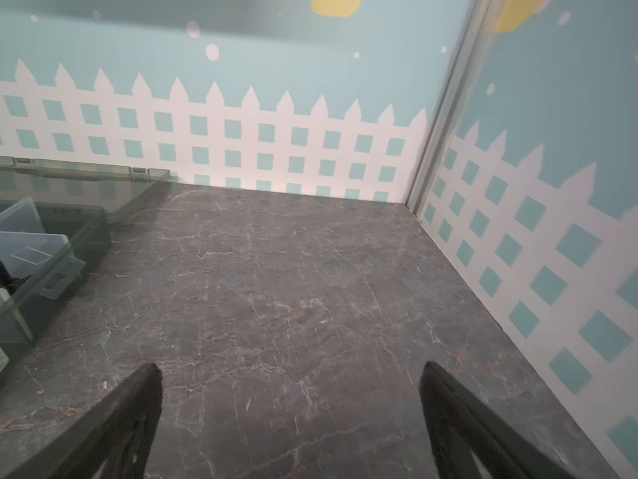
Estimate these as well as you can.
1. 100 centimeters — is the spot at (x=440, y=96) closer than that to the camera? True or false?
true
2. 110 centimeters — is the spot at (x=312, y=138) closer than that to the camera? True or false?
true
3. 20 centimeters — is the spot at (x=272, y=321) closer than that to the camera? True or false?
false
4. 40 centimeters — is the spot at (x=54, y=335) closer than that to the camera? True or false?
true
